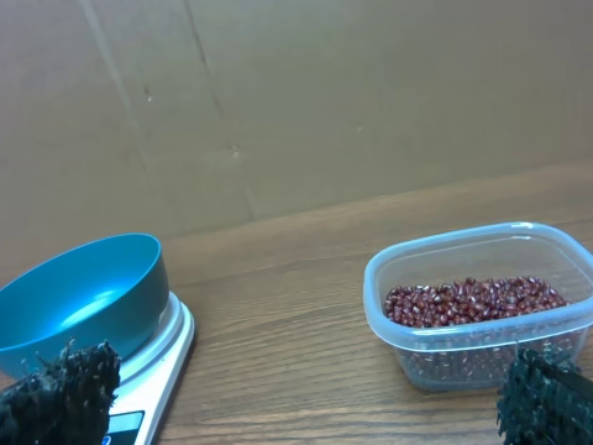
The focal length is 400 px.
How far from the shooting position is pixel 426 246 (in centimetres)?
33.2

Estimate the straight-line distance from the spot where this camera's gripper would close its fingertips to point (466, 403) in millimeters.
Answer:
231

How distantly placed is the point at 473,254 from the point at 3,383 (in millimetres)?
495

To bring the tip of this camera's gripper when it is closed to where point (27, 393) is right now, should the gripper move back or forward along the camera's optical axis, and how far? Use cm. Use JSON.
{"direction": "back", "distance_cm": 2.4}

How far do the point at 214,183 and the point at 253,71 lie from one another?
0.599ft

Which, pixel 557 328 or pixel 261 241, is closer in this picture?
pixel 557 328

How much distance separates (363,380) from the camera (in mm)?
316

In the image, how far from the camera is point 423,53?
52.8 cm

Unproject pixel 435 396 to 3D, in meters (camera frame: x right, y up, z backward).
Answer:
(0.101, -0.126, -0.286)

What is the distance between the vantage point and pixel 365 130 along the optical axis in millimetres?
579

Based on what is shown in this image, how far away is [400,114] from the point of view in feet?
1.85

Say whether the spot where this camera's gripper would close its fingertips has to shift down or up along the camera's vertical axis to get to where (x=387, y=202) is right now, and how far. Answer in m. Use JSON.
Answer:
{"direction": "up", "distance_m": 0.065}

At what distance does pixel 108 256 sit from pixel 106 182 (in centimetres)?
25.5

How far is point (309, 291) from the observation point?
44.3cm

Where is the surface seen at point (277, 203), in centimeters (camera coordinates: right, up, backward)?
(-2.9, 3.0, -64.1)

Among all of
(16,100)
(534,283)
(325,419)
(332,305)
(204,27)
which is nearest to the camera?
(325,419)

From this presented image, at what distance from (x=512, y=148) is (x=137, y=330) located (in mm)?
539

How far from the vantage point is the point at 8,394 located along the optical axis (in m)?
0.07

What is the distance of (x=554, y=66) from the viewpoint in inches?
20.31

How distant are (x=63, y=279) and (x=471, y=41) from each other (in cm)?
56.8

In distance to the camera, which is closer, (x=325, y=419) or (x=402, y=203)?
(x=325, y=419)

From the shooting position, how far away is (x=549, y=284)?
1.017 feet

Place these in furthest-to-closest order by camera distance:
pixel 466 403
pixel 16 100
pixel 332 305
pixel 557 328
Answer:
1. pixel 16 100
2. pixel 332 305
3. pixel 466 403
4. pixel 557 328

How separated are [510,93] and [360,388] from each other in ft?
1.49

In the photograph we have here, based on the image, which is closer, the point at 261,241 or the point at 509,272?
the point at 509,272

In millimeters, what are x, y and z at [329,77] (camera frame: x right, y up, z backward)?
(46, 201, -553)

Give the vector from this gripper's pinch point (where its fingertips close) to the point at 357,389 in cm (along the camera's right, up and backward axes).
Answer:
(4.4, -9.6, -21.5)
